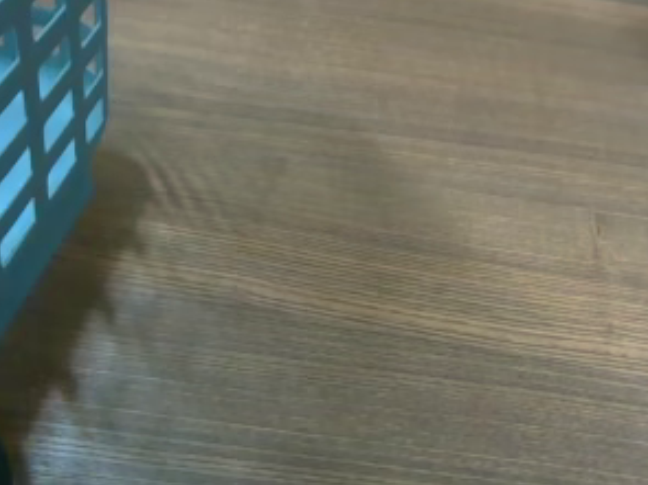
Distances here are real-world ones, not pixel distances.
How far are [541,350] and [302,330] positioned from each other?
101 mm

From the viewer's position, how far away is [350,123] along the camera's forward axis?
1.340ft

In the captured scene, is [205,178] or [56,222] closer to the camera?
[56,222]

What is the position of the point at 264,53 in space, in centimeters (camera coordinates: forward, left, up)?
(45.7, 3.7, 12.2)

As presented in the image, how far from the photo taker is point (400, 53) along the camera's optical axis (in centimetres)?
46.9

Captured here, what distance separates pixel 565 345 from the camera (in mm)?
302

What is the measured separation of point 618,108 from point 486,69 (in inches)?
3.49

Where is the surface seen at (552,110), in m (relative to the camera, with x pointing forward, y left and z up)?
(0.432, -0.143, 0.082)

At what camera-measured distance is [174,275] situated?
12.51 inches

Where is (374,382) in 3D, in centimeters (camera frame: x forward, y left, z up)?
(28.4, -2.0, -5.5)

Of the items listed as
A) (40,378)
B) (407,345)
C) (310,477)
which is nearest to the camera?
(310,477)

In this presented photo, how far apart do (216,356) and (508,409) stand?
0.12 m

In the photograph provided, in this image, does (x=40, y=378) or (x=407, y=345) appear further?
(x=407, y=345)

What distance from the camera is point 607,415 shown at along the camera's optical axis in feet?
0.91

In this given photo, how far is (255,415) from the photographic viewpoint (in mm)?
271

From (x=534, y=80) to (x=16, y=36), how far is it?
0.34m

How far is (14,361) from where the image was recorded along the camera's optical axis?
28.2cm

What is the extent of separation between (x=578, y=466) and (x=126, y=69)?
33.4 centimetres

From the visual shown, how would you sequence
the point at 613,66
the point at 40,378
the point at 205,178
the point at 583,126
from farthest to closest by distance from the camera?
the point at 613,66 → the point at 583,126 → the point at 205,178 → the point at 40,378

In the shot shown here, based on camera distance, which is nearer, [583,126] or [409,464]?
[409,464]

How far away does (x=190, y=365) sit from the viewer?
285 mm

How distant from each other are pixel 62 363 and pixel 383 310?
12.9 centimetres

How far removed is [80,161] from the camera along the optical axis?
310 mm
